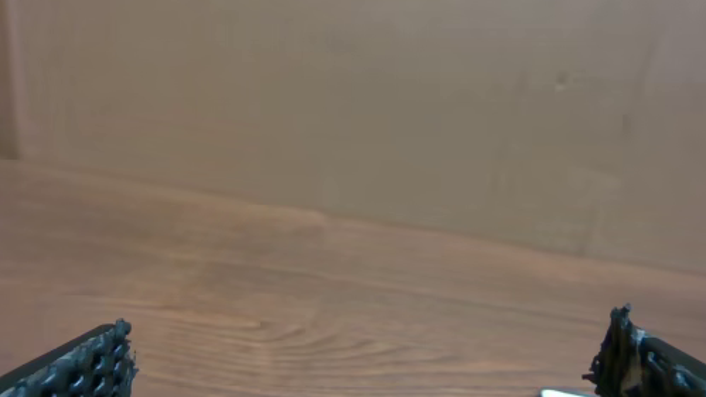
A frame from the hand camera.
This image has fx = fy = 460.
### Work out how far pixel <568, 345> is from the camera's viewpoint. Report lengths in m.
0.452

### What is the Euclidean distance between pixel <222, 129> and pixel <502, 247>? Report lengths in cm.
41.4

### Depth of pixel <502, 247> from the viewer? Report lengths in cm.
63.1

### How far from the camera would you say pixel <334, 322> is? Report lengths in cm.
43.1

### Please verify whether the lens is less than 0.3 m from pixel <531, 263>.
No.

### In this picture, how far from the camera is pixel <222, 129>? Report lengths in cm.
61.9

